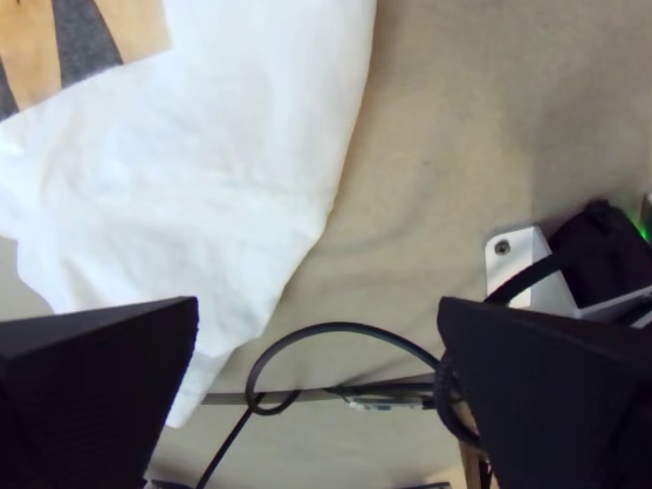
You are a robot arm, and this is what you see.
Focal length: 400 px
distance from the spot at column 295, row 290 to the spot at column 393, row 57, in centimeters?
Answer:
12.5 cm
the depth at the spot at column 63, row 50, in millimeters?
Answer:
111 mm
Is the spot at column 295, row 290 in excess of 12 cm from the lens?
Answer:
yes
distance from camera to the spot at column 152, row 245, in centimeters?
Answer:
16.2 cm
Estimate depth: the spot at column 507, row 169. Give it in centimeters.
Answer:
15.2 cm
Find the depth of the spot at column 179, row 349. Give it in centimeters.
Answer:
9.3 cm
